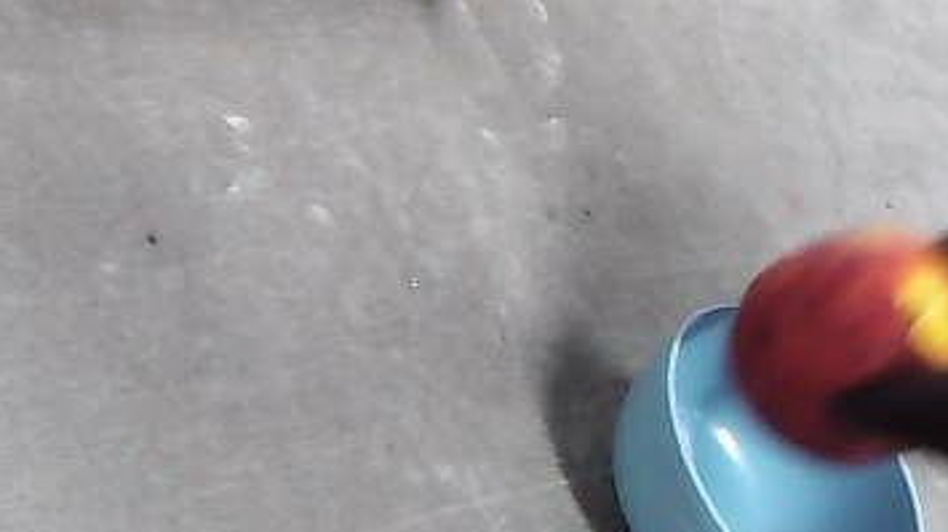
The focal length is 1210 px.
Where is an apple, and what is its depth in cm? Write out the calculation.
Position in the image: (858, 308)
Edge pixels: (772, 425), (935, 241)
Span in pixels = sqrt((935 - 772)^2 + (425 - 241)^2) = 246 px
Actual span: about 6.8 cm
Depth = focal length * actual span / span in pixels = 1210 * 6.8 / 246 = 33.4 cm
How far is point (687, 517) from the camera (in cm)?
39.0
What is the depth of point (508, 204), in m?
0.502
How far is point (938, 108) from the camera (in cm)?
78.2
